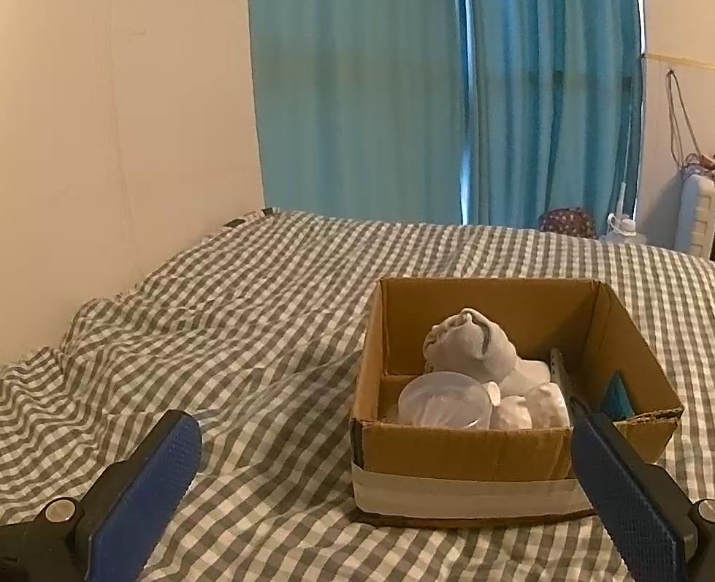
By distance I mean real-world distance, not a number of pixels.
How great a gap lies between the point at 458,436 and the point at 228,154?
2.314 ft

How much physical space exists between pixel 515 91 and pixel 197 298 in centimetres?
203.8

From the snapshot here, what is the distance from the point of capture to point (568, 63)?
186.1 centimetres

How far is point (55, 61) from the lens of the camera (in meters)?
0.442

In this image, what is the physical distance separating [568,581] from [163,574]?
0.876 feet

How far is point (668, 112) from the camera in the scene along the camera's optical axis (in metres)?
1.631

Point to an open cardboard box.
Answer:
[461,456]

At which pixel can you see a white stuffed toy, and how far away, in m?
[471,345], 0.325 m

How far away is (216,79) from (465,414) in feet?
2.354

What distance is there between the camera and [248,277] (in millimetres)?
646

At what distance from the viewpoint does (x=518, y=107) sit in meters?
2.058

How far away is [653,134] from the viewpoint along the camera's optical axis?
1.718 meters

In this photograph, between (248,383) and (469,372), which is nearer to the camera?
(469,372)

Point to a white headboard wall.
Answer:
[0, 167]

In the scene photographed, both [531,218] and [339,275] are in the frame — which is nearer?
[339,275]

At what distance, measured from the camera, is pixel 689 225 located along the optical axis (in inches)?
60.02

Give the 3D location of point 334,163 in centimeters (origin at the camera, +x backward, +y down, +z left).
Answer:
(-122.8, -35.7, 6.8)

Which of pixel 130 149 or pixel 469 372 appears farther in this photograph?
pixel 130 149

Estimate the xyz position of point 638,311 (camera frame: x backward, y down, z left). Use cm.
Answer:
(-47.3, 2.6, -34.3)

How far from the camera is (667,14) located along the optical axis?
1443 millimetres
